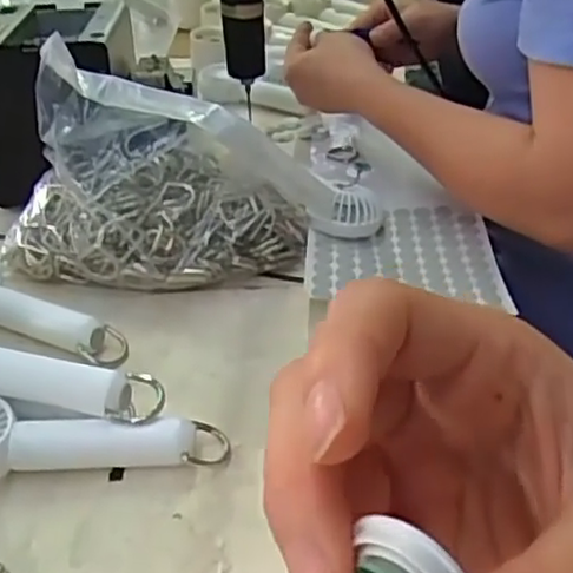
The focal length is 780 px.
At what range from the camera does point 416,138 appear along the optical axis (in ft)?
1.907

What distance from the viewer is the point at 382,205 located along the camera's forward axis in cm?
63.0

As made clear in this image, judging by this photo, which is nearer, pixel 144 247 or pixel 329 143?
pixel 144 247

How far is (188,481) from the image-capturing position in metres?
0.417

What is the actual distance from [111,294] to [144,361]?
0.077 m

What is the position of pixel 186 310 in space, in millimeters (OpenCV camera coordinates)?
(-68, 16, 539)

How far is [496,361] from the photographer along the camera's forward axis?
166 millimetres

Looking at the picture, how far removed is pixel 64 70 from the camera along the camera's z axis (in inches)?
21.57

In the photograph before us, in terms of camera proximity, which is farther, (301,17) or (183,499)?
(301,17)

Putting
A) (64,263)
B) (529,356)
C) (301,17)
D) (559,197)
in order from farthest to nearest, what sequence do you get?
(301,17) → (64,263) → (559,197) → (529,356)

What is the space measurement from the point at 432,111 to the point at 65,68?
0.273 metres

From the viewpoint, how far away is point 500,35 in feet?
1.904

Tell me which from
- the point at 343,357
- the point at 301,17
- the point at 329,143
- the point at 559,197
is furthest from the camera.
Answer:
the point at 301,17

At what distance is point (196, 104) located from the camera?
1.676 feet

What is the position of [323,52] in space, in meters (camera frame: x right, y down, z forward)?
(0.033, -0.208, 0.674)

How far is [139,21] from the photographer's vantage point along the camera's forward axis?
871 mm

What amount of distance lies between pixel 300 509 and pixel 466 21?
54.1 cm

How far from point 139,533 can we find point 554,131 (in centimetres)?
34.1

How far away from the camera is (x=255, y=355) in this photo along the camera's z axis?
0.493 metres

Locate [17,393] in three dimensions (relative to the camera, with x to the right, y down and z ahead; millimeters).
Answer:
(-144, 56, 425)

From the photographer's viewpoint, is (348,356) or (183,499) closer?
(348,356)

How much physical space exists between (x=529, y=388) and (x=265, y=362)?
326mm

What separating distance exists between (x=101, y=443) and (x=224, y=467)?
6.5cm
